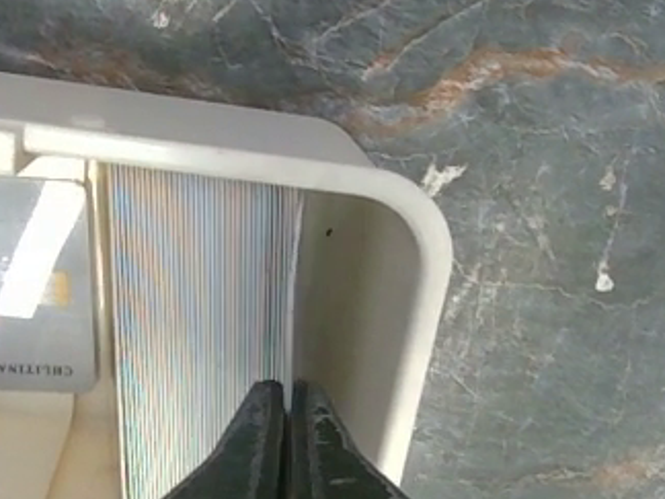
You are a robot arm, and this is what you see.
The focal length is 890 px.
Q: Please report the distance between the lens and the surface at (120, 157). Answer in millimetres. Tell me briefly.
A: I'd say 136 millimetres.
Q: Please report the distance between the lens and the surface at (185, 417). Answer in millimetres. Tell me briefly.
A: I'd say 165 millimetres.
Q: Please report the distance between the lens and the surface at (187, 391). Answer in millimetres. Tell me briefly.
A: I'd say 163 millimetres.
